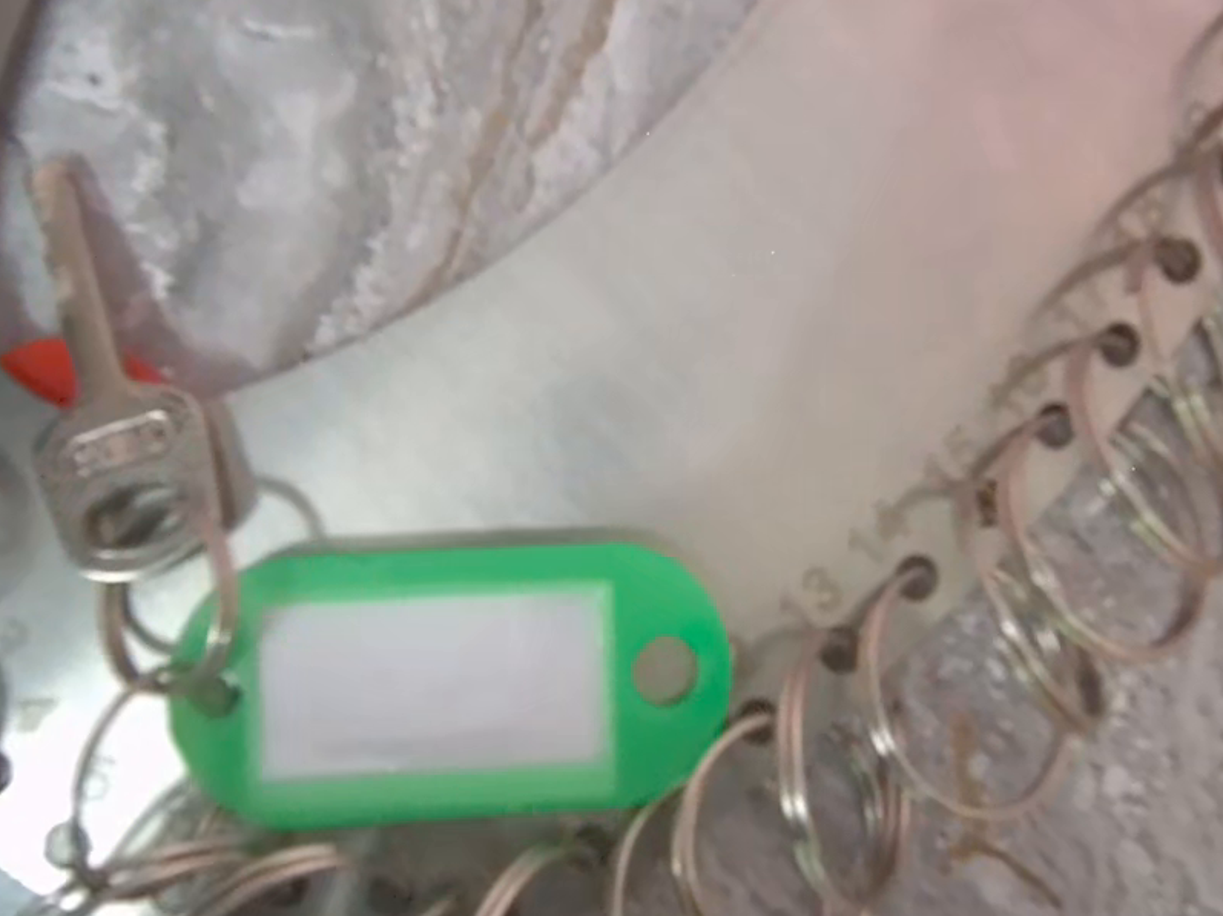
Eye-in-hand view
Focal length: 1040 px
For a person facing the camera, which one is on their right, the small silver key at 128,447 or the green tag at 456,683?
the small silver key

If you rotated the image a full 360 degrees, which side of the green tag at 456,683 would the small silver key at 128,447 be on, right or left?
left

